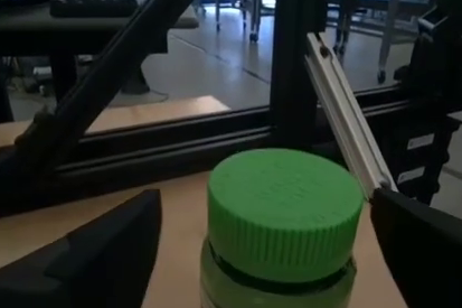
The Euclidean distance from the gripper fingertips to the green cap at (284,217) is 2.5 cm.
